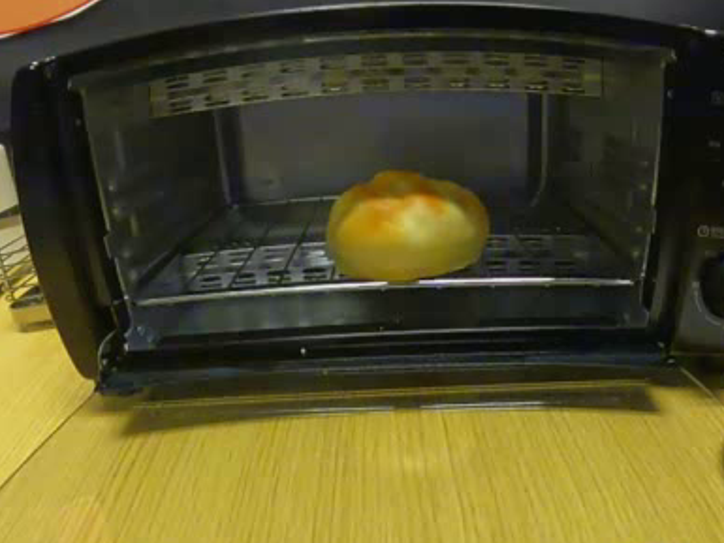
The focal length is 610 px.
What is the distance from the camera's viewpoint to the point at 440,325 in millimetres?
255

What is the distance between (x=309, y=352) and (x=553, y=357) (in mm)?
103

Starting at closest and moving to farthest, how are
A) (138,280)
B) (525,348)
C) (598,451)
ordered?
(598,451), (525,348), (138,280)

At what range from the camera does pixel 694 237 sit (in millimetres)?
220

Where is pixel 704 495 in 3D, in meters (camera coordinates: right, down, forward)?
(0.124, 0.084, 0.177)

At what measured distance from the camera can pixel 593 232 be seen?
312 mm

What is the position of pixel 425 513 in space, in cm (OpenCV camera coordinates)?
(2.1, 9.2, 18.5)

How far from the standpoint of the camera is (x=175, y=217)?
33.4 centimetres

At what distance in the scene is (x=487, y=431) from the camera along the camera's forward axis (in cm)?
23.0

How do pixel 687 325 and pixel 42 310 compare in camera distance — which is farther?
pixel 42 310

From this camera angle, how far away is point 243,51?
22.2 centimetres

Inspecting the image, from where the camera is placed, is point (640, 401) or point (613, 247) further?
point (613, 247)

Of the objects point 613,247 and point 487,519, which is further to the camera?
point 613,247

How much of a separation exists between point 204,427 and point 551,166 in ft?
0.92

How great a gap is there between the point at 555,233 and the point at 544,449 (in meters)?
0.16

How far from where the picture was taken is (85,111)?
0.777 ft

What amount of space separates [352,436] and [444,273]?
8.6 centimetres

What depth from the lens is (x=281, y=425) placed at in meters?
0.25

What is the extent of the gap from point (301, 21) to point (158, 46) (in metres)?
0.06

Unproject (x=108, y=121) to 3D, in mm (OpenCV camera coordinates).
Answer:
(-115, -86, 255)

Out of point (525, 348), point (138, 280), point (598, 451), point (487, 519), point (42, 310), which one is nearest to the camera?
point (487, 519)

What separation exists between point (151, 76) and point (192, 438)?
0.19 metres

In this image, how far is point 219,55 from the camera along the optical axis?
0.22m
